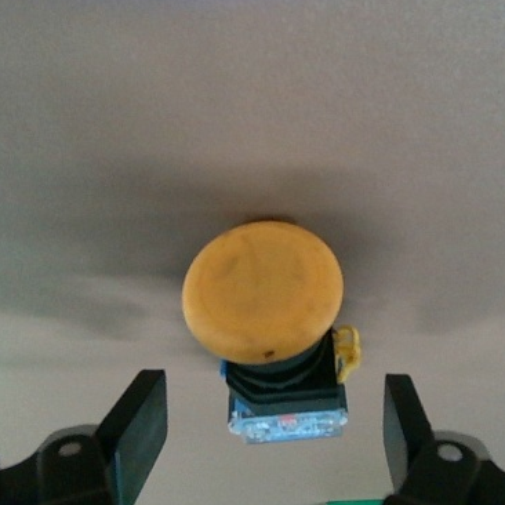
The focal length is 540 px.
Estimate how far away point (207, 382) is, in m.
0.201
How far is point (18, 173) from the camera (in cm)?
12.3
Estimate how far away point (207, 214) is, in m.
0.136
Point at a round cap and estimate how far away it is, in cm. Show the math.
Pixel: (262, 294)
Edges: (182, 292), (341, 292)
Size in the image = 341 - 182 = 159 px
Actual size ≈ 3.7 cm
Distance = focal length * actual size / size in the image = 540 * 3.7 / 159 = 12.6 cm
